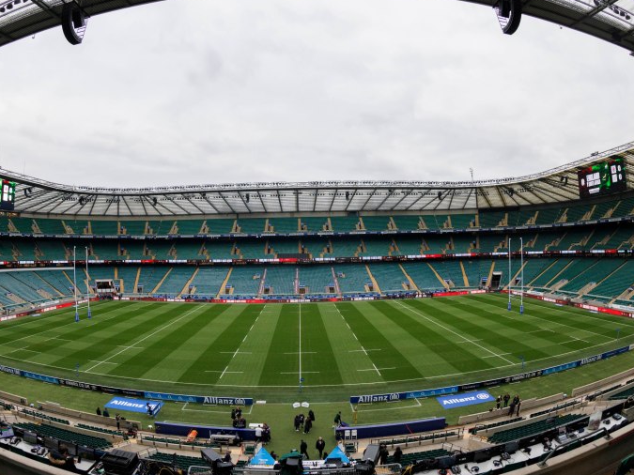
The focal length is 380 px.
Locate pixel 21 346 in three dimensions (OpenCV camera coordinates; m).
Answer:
(-24.58, 9.04, 30.47)

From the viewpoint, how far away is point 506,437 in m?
14.9

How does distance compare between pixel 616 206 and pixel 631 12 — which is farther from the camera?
pixel 616 206

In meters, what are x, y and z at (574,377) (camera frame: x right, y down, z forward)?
(15.04, 8.22, 23.55)

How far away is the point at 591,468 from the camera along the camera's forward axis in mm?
8696

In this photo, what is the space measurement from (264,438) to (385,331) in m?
19.7

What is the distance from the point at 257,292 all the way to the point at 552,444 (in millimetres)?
49429

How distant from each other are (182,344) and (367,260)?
136 ft

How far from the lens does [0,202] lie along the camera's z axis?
36.5 metres

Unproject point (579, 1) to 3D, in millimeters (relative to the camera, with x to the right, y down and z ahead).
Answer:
(11545, -10495, 17211)

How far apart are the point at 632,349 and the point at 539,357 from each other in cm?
727

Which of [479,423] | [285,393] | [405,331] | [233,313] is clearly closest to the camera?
[479,423]

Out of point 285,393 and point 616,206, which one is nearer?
point 285,393

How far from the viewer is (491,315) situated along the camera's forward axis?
40149 mm

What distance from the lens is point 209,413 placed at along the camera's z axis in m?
20.0

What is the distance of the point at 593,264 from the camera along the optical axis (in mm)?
53727

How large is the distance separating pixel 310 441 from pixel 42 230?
65879mm

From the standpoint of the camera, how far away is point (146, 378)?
2402 cm

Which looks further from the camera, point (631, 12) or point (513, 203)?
point (513, 203)

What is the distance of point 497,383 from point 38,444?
2207 cm

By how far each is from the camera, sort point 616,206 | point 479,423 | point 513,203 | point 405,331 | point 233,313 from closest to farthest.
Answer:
point 479,423 < point 405,331 < point 233,313 < point 616,206 < point 513,203

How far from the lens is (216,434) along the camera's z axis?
55.6ft

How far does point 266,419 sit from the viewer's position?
1926 cm
